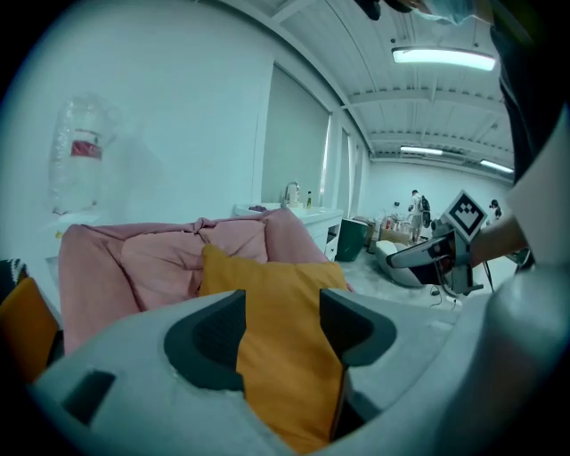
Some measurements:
which one is more distant the point at x=337, y=217 or the point at x=239, y=215
point at x=337, y=217
The point at x=337, y=217 and the point at x=400, y=142: distance, in cm? A rough figure will do. Number only.
384
How far away from the viewer does the point at x=336, y=336 sit, in cm? A rough figure will do. Number only.
7
Can you tell how far the point at x=369, y=199 is from the camera, in cm? A rough figure will do. Number only.
440
Please compute the straight-line distance between the point at x=364, y=259 and the point at x=369, y=199. I need it in cm. A rough figure will do. Number only.
334
What's the z-distance of the point at x=364, y=259 from the camera, in cm? A rough figure will do. Number only.
201
What's the camera depth reading for the point at x=358, y=109, in cm? A rough figure will do. Number only.
215
